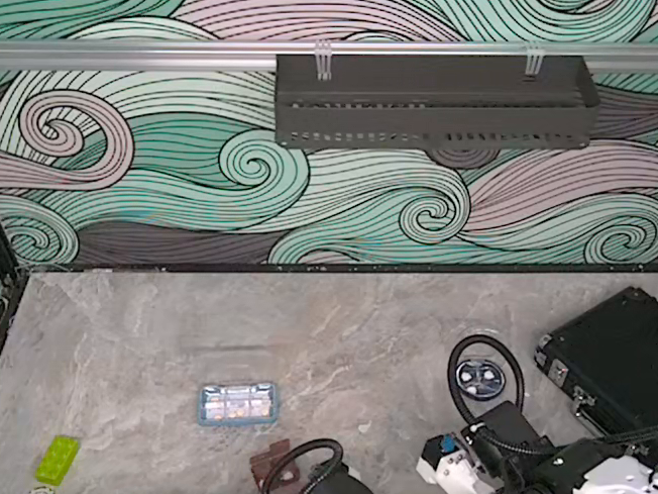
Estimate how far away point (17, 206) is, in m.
1.188
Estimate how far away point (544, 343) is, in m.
1.067
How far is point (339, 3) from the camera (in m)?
0.925
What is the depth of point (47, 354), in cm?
112.7
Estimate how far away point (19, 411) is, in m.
1.057
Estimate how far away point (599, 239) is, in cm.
125.0
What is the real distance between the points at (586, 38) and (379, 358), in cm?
52.5
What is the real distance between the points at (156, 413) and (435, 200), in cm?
55.2
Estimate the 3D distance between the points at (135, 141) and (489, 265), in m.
0.618
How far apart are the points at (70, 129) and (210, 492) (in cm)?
56.9
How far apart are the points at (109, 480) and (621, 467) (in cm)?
65.5
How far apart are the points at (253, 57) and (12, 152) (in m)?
0.414
